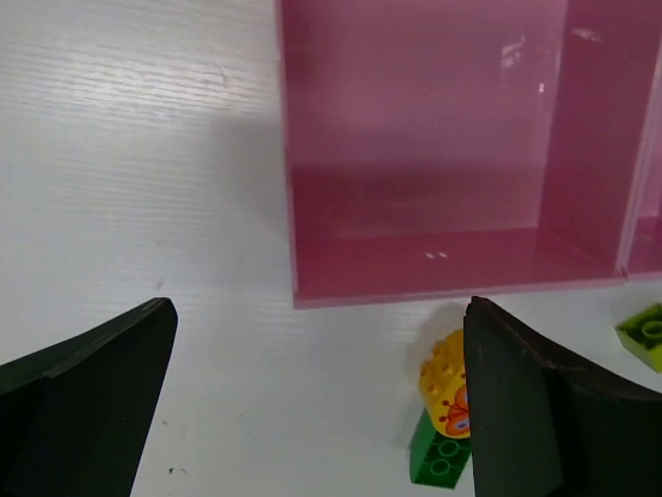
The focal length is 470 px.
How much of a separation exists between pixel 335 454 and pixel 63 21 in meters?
0.301

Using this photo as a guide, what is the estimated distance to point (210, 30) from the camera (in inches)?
9.04

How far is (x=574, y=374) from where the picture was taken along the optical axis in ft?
0.270

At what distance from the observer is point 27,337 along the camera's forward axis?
0.897 feet

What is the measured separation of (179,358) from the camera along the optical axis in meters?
0.287

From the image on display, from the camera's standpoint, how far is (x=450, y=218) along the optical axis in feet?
0.893

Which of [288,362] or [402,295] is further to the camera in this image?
[288,362]

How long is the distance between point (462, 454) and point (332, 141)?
21.9 centimetres

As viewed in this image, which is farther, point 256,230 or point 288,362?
point 288,362

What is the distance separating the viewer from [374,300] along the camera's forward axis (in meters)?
0.203

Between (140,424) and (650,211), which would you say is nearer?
(140,424)

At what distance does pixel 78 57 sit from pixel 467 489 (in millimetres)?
372

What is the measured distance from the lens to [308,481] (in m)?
0.331

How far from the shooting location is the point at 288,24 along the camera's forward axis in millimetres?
230

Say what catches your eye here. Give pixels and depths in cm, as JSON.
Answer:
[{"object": "yellow lego", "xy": [444, 380], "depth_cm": 28.1}]

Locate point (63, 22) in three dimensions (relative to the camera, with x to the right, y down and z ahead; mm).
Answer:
(-128, -108, 222)

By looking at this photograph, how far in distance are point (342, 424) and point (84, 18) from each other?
277mm

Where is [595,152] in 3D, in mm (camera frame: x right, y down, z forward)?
(131, -48, 238)
